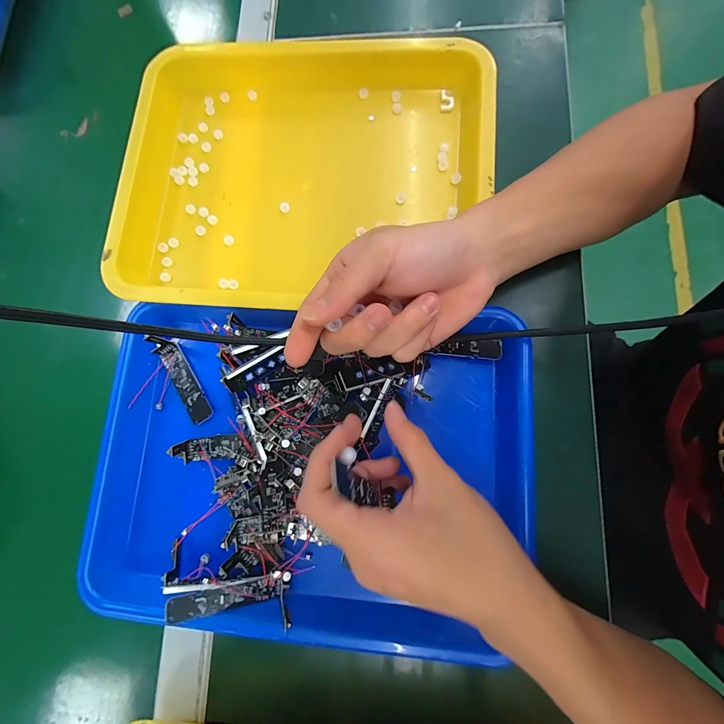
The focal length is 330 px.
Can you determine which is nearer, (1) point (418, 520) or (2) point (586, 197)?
(1) point (418, 520)

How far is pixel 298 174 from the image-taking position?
0.317 meters

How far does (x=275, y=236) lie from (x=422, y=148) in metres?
0.162

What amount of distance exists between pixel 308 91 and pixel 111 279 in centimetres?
25.6

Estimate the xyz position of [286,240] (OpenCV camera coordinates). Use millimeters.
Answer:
(-71, -114, 309)

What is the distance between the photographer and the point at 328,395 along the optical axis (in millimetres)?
257

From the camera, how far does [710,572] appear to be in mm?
234

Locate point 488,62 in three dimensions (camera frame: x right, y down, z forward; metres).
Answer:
(0.109, -0.258, 0.283)

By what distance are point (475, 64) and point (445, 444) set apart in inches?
13.07

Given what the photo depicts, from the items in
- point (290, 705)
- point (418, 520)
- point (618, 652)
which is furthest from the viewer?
point (290, 705)

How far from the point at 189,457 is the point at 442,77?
407 mm

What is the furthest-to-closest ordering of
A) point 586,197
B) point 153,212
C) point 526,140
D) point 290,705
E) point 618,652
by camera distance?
point 526,140
point 153,212
point 290,705
point 586,197
point 618,652

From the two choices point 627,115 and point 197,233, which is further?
point 197,233

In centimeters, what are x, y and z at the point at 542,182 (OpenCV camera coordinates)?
(12.4, -12.4, 22.6)

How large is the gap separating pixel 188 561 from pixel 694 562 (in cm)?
38.6

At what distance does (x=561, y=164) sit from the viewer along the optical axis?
0.229 meters

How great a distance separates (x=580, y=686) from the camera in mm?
162

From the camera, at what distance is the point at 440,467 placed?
17.9cm

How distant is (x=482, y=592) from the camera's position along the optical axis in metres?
0.153

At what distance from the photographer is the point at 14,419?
1.355ft

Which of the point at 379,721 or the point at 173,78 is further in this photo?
the point at 173,78

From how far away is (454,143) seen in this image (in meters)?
0.308

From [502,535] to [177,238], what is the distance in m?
0.357
